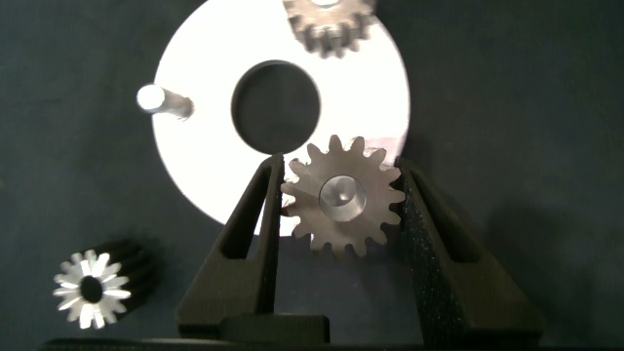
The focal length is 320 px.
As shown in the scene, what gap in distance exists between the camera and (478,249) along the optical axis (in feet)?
0.26

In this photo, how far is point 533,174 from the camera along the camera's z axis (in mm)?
165

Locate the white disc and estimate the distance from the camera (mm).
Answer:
(195, 155), 173 mm

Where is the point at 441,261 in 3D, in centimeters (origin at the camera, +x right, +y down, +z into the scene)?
(3.2, 2.1, 7.7)

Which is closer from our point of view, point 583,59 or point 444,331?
point 444,331

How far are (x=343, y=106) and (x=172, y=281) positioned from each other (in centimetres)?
14.0

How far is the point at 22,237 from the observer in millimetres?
192

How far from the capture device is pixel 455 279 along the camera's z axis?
2.84 inches

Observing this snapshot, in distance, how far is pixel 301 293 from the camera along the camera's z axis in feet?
0.59

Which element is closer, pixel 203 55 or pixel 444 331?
pixel 444 331

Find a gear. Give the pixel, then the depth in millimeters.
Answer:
[343, 195], 113 millimeters

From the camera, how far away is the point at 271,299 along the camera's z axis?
79 millimetres

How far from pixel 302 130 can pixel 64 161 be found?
0.14 meters

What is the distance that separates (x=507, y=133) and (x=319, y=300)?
0.14 meters

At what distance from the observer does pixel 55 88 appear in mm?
186

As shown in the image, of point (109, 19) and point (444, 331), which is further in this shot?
point (109, 19)

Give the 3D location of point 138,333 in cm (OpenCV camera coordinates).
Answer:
(-10.3, 9.5, 18.7)

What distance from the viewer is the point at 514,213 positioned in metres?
0.17

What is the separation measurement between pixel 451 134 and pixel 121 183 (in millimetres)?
189
